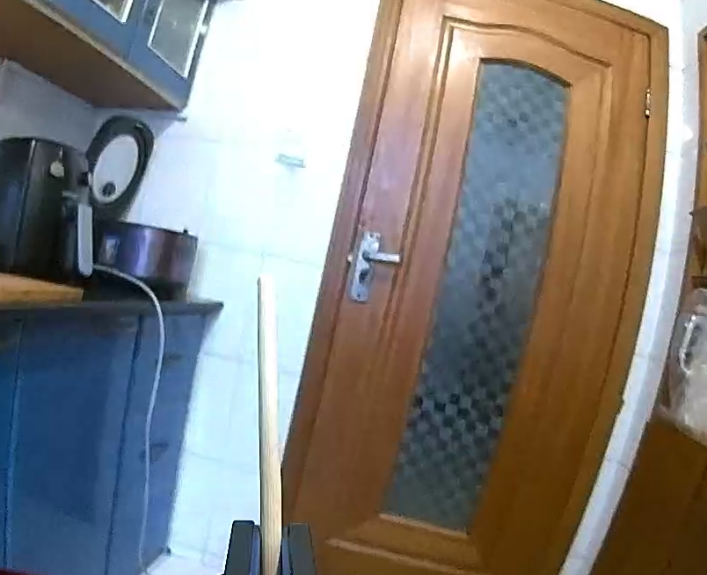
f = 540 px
> Which is at less depth: pixel (563,285) or pixel (46,60)? Answer in a sentence.
Pixel (46,60) is in front.
> Camera-to-pixel (645,342) range? Tell me briefly.
Roughly 1.4 m.
> Need depth of pixel (628,360) from the camera. Tell me briefly.
About 1.4 m from the camera.
> distance from camera to pixel (471,13)? Tell me briefly.
Close to 1.4 m.
> At what distance from the camera does pixel (560,19) appear? Answer in a sentence.
It's about 1.4 m away.
> How far is pixel (346,221) from where the picture was taken? Answer in a sentence.
The depth is 1.4 m.
